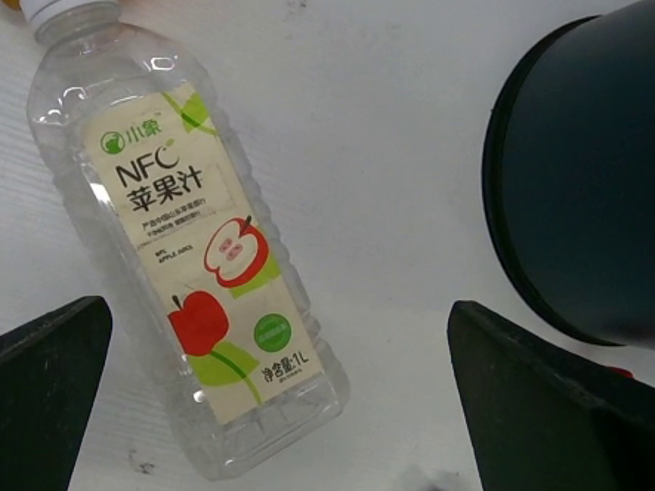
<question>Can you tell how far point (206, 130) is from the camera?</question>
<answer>roughly 9.2 inches</answer>
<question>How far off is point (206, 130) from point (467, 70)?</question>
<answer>roughly 8.1 inches</answer>
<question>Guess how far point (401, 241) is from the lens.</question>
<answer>roughly 14.0 inches</answer>
